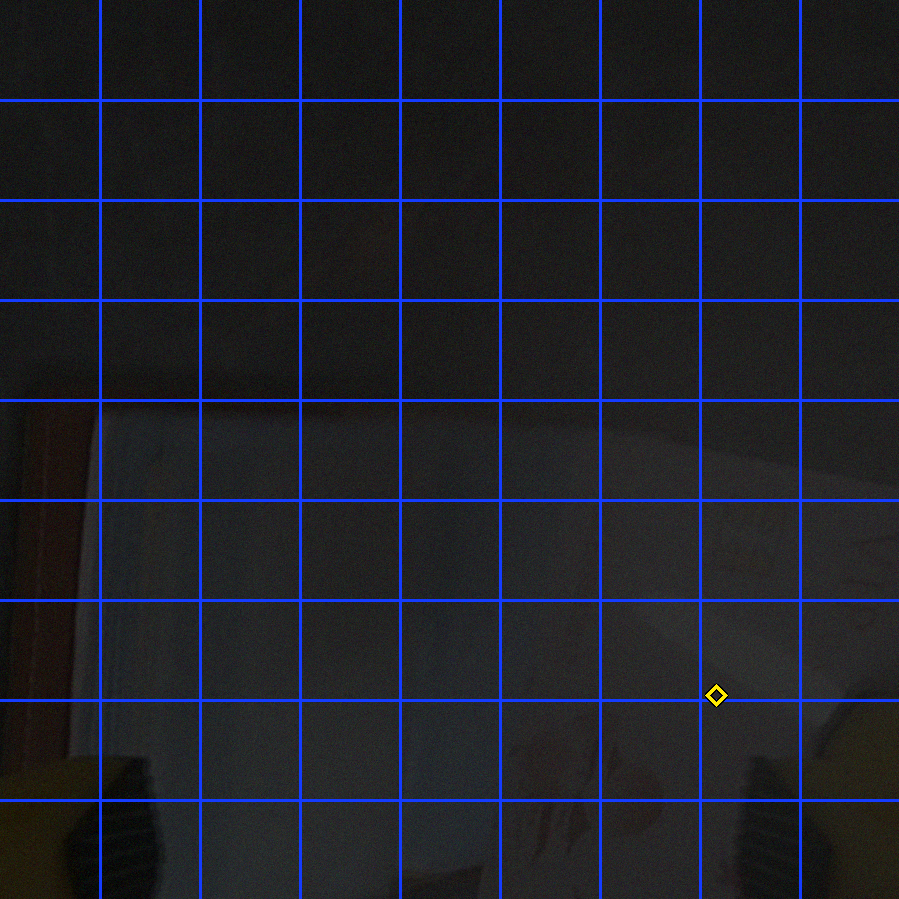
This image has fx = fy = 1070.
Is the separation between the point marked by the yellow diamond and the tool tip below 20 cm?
Yes.
